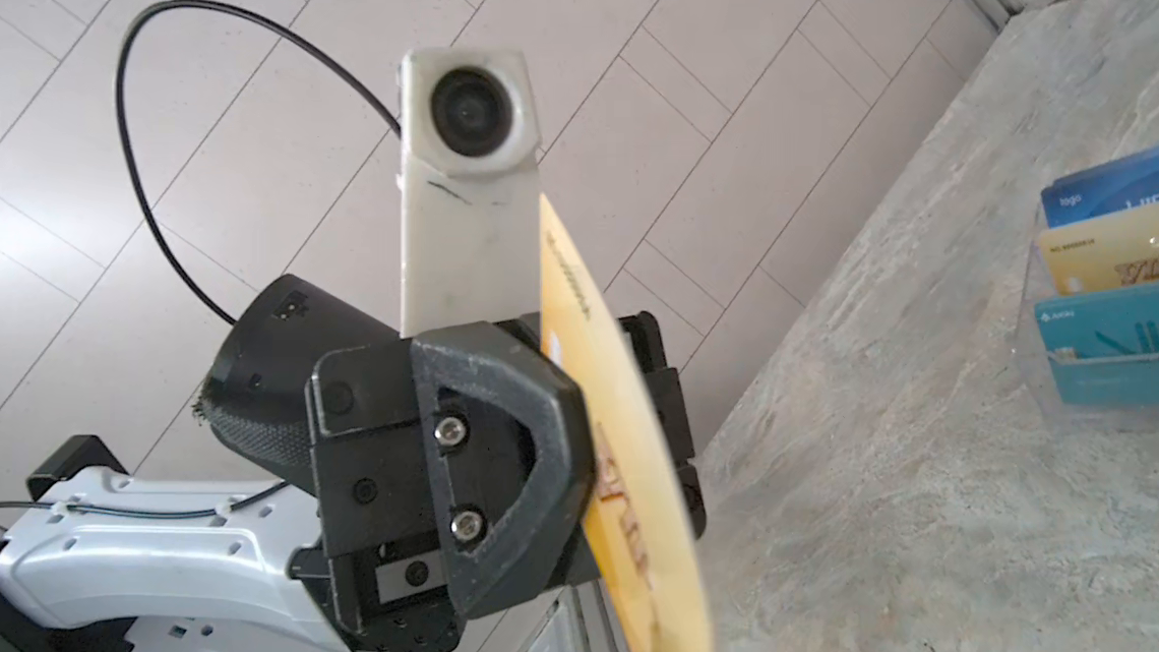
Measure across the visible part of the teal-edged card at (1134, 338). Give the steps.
Actual span ≈ 5.7 cm
Edges: (1126, 288), (1146, 405)
Span in pixels = √((1146 - 1126)² + (405 - 288)²) = 119 px
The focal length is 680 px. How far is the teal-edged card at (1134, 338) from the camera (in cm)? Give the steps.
Distance from the camera = focal length · actual span / span in pixels = 680 · 5.7 / 119 = 32.6 cm
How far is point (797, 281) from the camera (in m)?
0.792
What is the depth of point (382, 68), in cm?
66.3
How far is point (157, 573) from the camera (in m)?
0.310
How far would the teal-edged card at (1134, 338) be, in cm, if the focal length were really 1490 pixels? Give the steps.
Distance from the camera = focal length · actual span / span in pixels = 1490 · 5.7 / 119 = 71.4 cm
